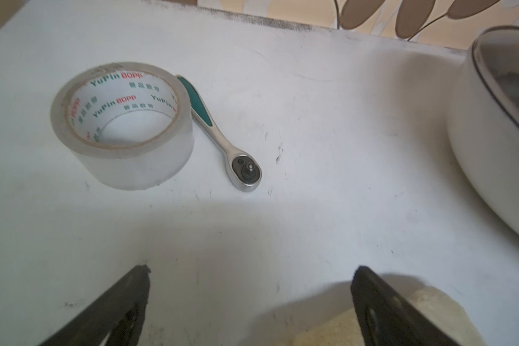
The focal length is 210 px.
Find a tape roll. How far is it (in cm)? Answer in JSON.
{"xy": [121, 110], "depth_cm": 20.5}
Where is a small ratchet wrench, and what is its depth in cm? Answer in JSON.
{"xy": [243, 170], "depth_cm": 18.1}
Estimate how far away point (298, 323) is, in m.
0.14
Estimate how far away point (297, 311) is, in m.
0.15
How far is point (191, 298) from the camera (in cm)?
14.2
